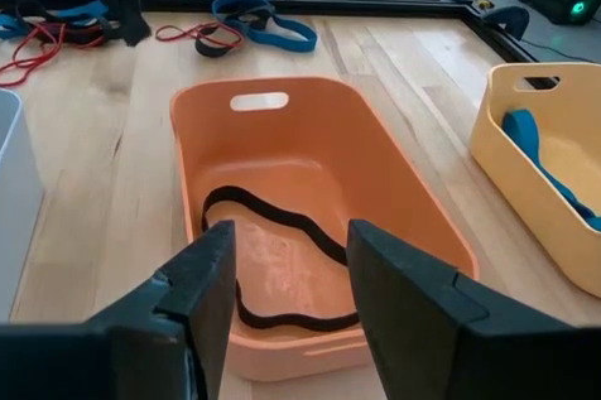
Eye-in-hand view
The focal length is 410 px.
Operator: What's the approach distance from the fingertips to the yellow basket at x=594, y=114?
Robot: 11.1 inches
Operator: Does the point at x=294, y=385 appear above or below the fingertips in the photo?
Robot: below
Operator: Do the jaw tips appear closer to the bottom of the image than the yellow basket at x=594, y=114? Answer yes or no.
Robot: yes
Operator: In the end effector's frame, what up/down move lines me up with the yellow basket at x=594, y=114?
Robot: down 1.1 inches
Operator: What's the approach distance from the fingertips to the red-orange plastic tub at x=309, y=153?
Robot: 9.6 inches
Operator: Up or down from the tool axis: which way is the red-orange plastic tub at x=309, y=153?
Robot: down
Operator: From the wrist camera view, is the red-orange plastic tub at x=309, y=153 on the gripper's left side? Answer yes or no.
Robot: no
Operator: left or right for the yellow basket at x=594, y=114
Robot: right
